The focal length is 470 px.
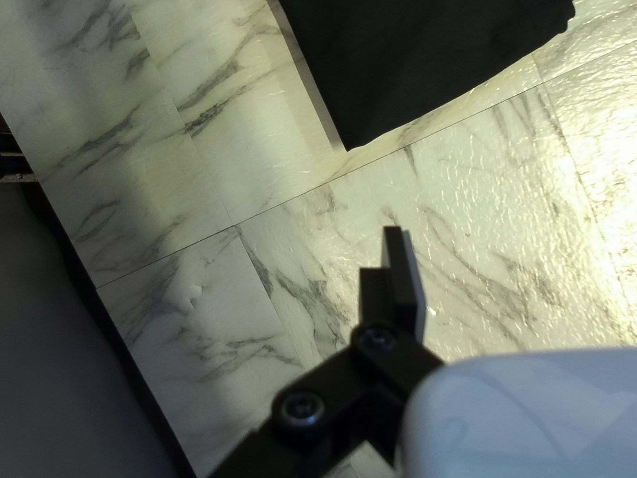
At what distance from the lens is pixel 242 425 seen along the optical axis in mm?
488

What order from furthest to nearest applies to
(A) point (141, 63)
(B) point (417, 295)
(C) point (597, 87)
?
(A) point (141, 63) > (C) point (597, 87) > (B) point (417, 295)

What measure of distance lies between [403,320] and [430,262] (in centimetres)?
34.7

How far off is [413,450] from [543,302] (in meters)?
0.419

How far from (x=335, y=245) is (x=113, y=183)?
0.717 ft

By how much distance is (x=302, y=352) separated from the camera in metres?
0.473

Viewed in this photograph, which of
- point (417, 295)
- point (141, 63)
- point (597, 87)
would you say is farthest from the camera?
point (141, 63)

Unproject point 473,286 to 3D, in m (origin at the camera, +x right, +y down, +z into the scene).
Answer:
(0.145, 0.044, 0.446)

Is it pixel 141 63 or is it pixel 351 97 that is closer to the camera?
pixel 351 97

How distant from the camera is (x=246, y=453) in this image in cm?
9.0

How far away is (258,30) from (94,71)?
15.7 cm

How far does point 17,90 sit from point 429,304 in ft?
1.421

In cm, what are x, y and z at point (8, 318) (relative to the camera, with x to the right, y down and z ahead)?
(-26.0, 6.7, 42.1)

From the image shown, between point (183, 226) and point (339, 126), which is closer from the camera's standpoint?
point (339, 126)

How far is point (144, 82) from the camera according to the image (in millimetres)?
457

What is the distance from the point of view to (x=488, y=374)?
0.077 meters

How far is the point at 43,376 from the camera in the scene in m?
0.428

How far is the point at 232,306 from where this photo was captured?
475 millimetres

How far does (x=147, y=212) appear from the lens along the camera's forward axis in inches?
18.59

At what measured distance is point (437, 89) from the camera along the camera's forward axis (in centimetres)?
40.6

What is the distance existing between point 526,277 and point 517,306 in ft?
0.096

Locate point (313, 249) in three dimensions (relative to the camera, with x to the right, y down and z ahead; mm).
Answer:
(-4, 10, 459)
